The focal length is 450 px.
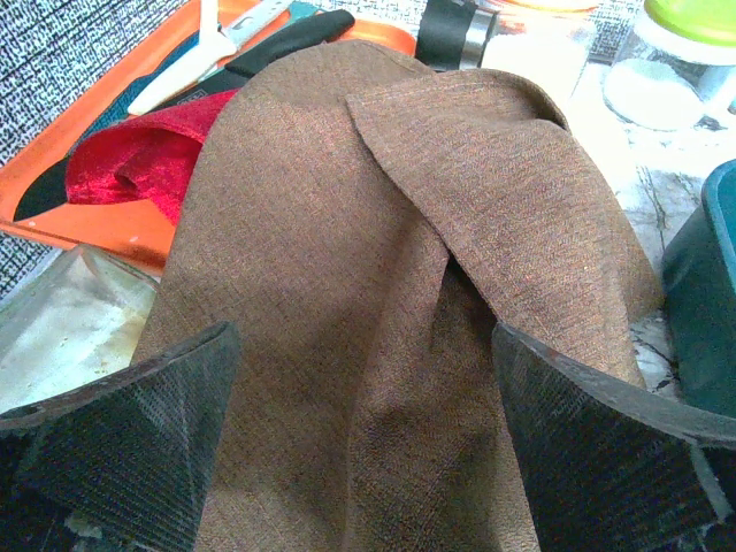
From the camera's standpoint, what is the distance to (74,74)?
31.0 centimetres

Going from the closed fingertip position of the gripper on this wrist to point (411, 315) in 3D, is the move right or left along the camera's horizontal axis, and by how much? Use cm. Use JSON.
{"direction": "right", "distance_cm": 2.3}

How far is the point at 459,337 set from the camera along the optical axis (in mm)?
181

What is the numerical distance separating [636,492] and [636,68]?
1.236 ft

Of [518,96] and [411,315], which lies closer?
[411,315]

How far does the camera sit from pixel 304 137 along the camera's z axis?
22.1 centimetres

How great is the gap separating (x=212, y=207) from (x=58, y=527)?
15.4 cm

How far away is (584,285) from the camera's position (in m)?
0.184

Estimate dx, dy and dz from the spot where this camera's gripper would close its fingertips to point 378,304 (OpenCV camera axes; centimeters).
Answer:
(1.1, -0.7, 4.5)

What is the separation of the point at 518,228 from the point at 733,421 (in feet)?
0.422

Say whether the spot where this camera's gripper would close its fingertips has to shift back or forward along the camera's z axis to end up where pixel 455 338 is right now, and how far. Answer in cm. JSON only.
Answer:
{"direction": "forward", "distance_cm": 3.0}

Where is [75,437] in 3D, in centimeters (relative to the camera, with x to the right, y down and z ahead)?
(-4.6, 2.5, 7.1)

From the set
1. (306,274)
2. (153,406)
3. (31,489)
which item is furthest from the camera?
(306,274)

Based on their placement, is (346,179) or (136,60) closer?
(346,179)

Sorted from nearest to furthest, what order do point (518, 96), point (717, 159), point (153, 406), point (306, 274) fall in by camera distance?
point (153, 406), point (306, 274), point (518, 96), point (717, 159)

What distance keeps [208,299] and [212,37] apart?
28.4 centimetres

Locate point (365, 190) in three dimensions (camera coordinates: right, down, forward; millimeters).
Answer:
(-1, -41, 212)

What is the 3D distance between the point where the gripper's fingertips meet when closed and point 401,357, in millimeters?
29

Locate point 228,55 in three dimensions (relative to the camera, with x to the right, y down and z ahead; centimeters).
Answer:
(-11.5, -18.4, 37.0)

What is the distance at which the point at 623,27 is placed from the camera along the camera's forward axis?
17.33 inches

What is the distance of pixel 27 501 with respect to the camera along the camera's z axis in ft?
0.205

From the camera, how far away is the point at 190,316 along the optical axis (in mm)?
188

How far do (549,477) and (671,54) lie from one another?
1.134ft

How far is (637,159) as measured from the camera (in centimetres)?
34.2

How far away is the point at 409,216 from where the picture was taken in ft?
0.678

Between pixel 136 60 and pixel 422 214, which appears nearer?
pixel 422 214

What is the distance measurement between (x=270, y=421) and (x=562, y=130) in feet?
0.604
